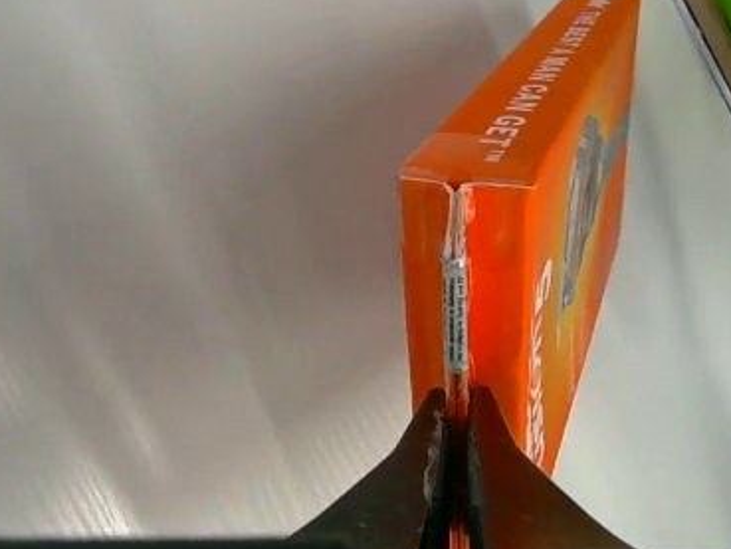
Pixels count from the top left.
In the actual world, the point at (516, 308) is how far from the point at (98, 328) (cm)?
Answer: It's about 11.1 cm.
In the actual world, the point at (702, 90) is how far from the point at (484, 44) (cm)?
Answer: It's about 17.8 cm.
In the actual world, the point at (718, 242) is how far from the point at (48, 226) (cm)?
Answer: It's about 33.7 cm.
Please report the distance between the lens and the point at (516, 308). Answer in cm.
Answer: It's about 13.4 cm away.
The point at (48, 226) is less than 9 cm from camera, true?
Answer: Nope
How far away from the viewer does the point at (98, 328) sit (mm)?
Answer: Around 198 mm.
